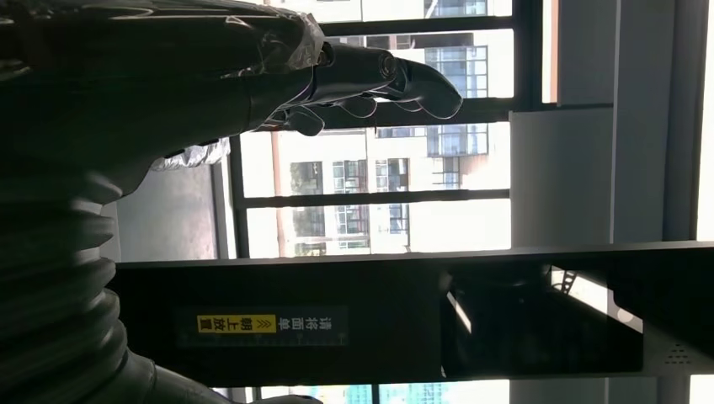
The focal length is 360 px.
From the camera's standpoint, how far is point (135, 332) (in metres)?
0.41

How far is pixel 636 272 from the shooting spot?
1.262 feet

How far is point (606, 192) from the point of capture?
221.3cm

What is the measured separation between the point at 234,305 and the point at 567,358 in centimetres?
37.0

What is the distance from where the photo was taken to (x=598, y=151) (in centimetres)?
221.5

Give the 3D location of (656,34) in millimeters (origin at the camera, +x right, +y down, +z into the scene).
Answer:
(1713, -976, 2060)

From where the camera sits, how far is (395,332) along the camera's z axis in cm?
39.9

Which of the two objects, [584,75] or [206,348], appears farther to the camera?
[584,75]

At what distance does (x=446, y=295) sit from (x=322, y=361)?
15.7cm

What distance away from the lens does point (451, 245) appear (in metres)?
2.64

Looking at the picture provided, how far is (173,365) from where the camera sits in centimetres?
41.5

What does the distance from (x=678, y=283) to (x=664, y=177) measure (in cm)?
225.0

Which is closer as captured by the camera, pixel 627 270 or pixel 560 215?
pixel 627 270

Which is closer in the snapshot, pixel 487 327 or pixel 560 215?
pixel 487 327

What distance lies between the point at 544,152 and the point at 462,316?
2.19 metres

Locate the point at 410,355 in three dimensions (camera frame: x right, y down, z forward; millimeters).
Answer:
(58, 167, 399)

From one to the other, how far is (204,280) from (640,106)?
256.8 cm

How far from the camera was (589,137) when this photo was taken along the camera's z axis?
2.22 metres

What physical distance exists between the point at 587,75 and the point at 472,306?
7.908 feet

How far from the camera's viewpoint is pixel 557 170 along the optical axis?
7.393ft

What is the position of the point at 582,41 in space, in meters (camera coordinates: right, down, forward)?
(1.382, -1.006, 2.211)
